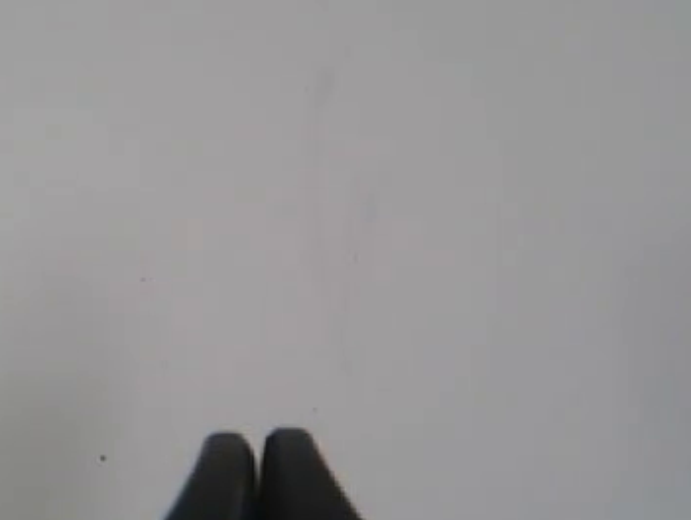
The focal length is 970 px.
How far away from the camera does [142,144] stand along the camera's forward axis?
77.8 cm

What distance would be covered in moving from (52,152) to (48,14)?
119 millimetres

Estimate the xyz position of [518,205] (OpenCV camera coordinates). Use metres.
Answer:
(0.123, -0.039, 0.707)

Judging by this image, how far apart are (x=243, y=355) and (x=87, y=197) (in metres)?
0.188

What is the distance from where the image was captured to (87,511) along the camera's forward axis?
2.576 feet

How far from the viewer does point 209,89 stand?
76.8 cm

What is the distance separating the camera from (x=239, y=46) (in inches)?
30.14

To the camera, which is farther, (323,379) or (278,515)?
(323,379)

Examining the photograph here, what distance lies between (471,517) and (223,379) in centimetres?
20.9

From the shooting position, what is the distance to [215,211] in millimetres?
761

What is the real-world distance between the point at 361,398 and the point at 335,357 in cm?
3.6

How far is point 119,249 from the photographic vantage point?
30.65 inches

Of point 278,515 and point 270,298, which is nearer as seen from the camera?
point 278,515

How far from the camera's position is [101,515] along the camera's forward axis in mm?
780

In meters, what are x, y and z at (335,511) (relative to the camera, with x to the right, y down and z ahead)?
(-0.001, 0.024, 0.095)

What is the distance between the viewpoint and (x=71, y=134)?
31.24 inches

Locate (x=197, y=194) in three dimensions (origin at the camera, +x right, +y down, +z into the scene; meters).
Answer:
(-0.118, -0.053, 0.765)

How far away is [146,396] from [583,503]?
335mm

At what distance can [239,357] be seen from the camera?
74.8 centimetres

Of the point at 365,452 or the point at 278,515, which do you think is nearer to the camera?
the point at 278,515

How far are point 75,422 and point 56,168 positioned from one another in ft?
0.695
